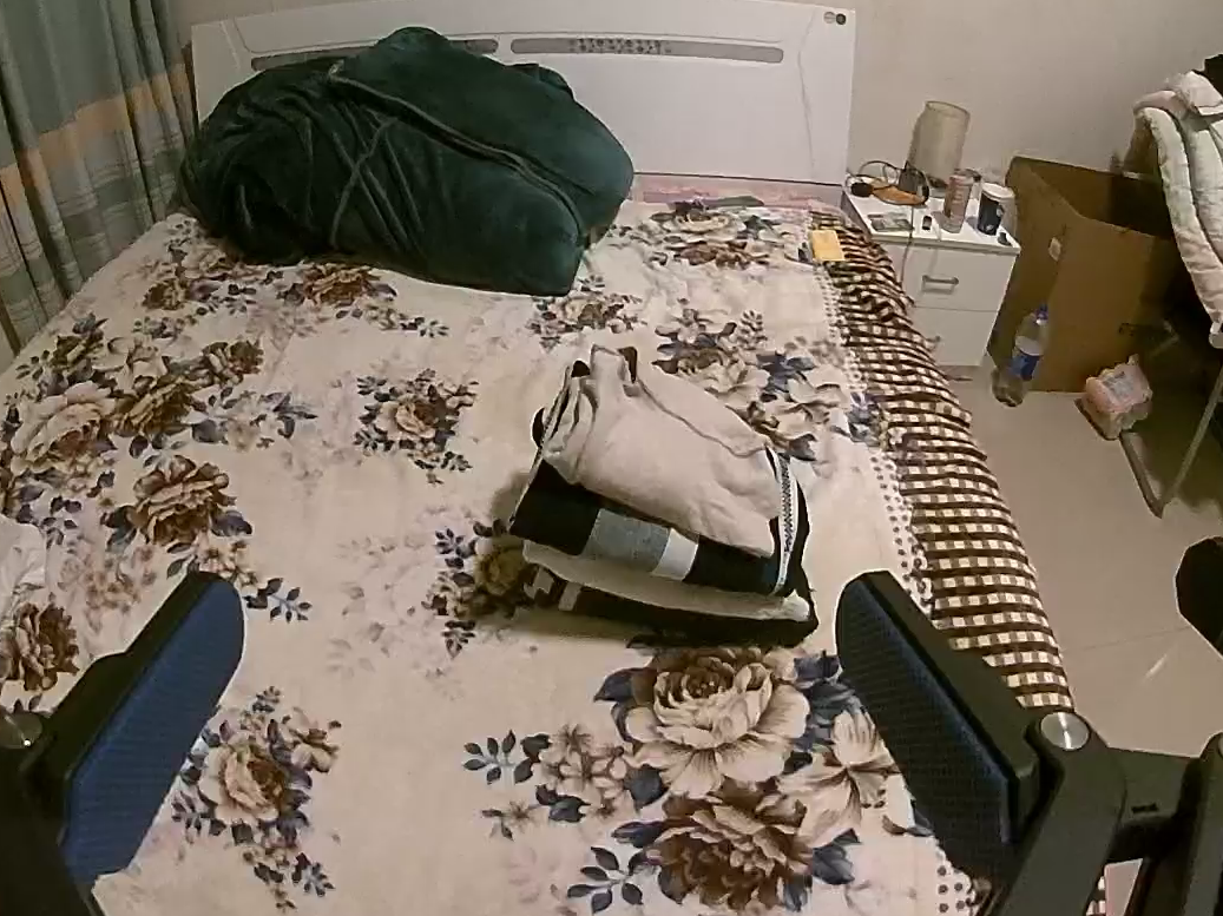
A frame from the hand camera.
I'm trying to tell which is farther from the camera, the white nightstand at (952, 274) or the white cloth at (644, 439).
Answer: The white nightstand.
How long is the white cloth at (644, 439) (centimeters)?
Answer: Around 27.6 centimeters.
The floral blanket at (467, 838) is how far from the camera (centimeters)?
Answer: Around 60.7 centimeters.
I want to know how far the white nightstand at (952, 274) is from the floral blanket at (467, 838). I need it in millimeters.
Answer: Around 1872 millimeters.
